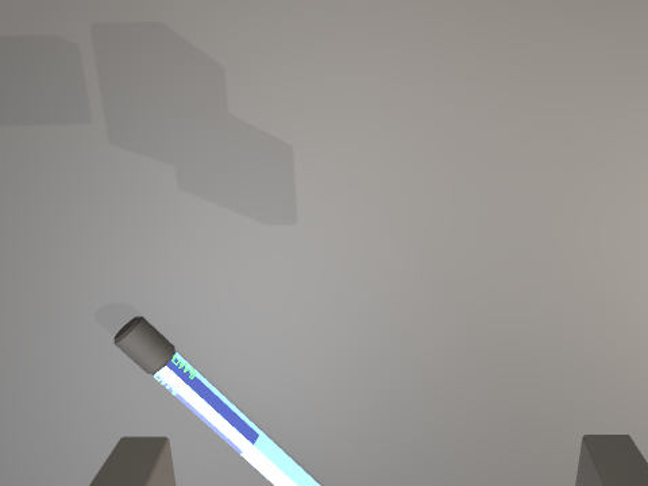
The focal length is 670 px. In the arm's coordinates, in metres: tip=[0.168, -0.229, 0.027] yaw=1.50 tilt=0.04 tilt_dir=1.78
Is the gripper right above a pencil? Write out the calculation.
Pencil: at (208, 402)
Spot straight below the gripper: (366, 296)
Gap right in the picture ≈ -0.047 m
Gap up in the picture ≈ -0.029 m
Picture right, in the arm's axes = (cos(yaw), sin(yaw)) = (cos(1.50), sin(1.50)) = (0.071, 0.997)
Picture up, in the arm's axes = (-sin(yaw), cos(yaw)) = (-0.997, 0.071)
Move = gap right * picture right + gap up * picture up = -0.047 * (0.071, 0.997) + (-0.029) * (-0.997, 0.071) = (0.026, -0.049) m
New position = tip + move = (0.168, -0.229) + (0.026, -0.049) = (0.194, -0.278) m
Distance to move = sqrt(0.026^2 + (-0.049)^2) = 0.055 m
Lined up (within 0.02 m)? 0.055 >= 0.02, so no
